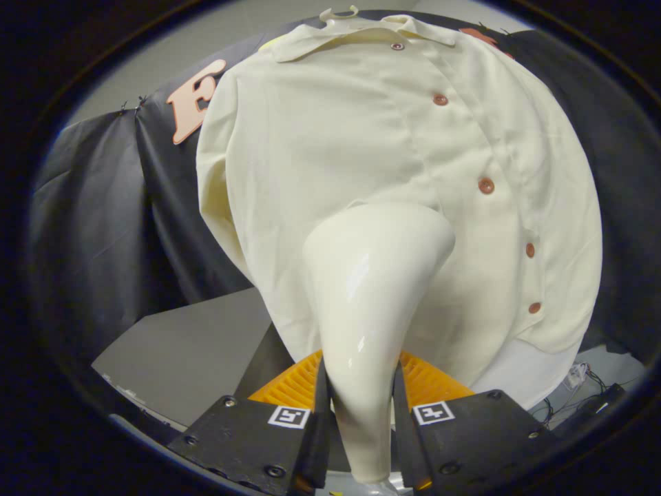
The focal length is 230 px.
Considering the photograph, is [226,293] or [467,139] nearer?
[467,139]

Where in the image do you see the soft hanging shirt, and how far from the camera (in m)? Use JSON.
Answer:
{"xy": [343, 151], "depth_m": 0.163}

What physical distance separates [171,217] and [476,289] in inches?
31.02

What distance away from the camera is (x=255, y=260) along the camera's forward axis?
7.74 inches

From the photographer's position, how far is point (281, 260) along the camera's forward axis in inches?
7.47

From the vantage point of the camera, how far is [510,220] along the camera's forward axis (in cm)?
14.5

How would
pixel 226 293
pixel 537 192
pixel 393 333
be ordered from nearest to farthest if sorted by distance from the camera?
pixel 393 333 → pixel 537 192 → pixel 226 293

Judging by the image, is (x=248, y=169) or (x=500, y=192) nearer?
(x=500, y=192)

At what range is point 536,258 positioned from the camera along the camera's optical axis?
5.96 inches

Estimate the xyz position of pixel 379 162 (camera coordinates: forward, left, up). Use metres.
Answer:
(0.160, -0.036, 0.076)

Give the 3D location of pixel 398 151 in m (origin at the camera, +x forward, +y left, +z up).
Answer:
(0.155, -0.050, 0.087)

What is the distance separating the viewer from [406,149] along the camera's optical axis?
153 mm

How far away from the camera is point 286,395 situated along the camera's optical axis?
0.082m

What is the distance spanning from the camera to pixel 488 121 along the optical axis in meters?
0.134

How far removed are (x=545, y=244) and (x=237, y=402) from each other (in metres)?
0.275

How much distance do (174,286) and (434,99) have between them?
808mm

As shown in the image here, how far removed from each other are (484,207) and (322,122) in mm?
156

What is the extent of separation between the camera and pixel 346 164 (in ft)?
0.544
